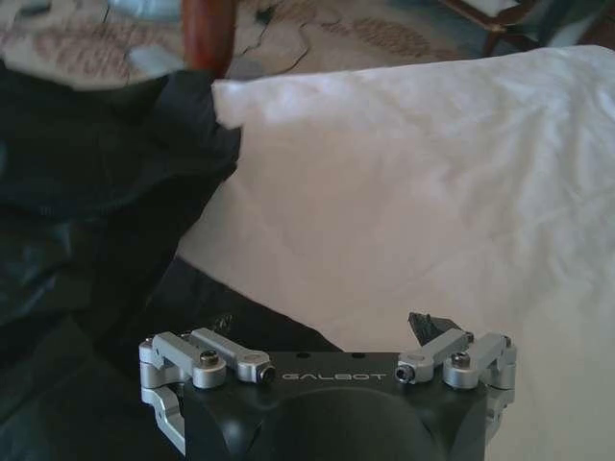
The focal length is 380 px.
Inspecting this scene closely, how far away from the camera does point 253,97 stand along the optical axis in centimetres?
55.1

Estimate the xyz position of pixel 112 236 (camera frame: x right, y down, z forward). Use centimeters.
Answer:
(-14.4, 0.3, 28.4)

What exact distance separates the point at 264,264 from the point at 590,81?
1000 mm

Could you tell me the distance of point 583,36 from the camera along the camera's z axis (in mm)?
2297

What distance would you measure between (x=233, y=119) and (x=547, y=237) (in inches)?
17.03

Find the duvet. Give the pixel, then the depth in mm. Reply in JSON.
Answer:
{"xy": [412, 163], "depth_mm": 510}

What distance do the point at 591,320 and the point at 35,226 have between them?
1.733 feet

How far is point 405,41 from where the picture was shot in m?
2.558

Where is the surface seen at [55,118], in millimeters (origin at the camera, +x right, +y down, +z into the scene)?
(-197, -92, 297)

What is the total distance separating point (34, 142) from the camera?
26.9 cm

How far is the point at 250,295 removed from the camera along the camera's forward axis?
1.152 feet

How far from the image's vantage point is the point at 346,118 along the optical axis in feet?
1.796

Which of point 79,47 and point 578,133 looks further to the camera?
point 79,47

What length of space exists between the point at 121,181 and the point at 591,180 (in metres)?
0.683

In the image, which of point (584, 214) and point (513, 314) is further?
point (584, 214)

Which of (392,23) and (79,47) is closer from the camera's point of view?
(79,47)

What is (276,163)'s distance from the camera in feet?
1.522

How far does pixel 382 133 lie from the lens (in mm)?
540
